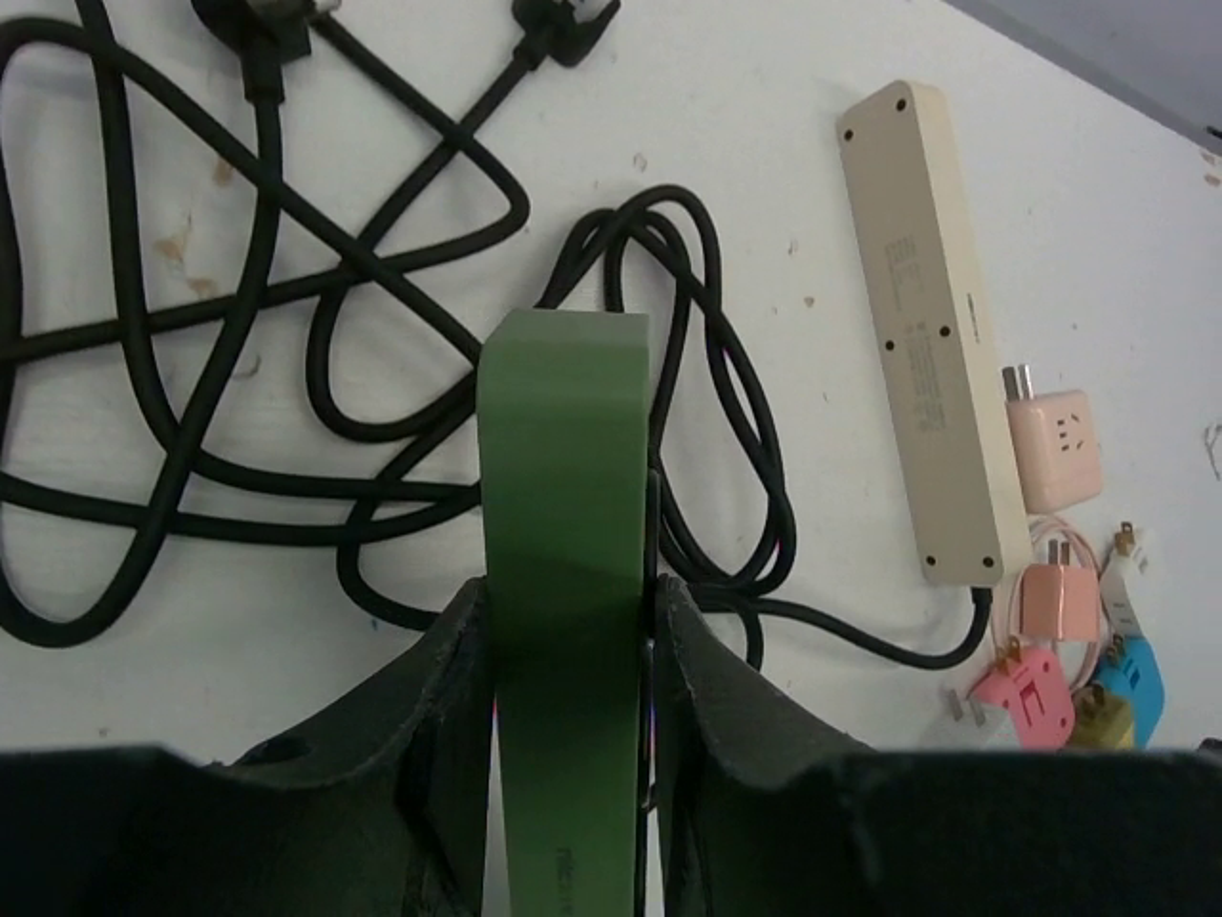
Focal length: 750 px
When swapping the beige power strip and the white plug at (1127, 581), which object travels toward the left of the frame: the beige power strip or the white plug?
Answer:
the white plug
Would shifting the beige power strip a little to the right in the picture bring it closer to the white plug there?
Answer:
yes
